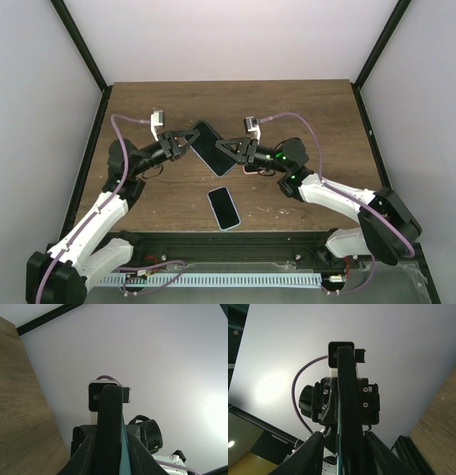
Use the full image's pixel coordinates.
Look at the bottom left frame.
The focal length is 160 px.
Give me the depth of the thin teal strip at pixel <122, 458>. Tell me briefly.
In camera coordinates, the thin teal strip at pixel <122, 458> has a depth of 72 mm.

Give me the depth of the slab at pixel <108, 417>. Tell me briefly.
In camera coordinates, the slab at pixel <108, 417> has a depth of 85 mm.

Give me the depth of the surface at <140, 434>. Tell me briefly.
In camera coordinates, the surface at <140, 434> has a depth of 234 mm.

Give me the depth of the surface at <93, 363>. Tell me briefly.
In camera coordinates, the surface at <93, 363> has a depth of 804 mm.

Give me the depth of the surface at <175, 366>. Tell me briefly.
In camera coordinates, the surface at <175, 366> has a depth of 782 mm.

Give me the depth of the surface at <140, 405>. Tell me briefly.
In camera coordinates, the surface at <140, 405> has a depth of 787 mm.

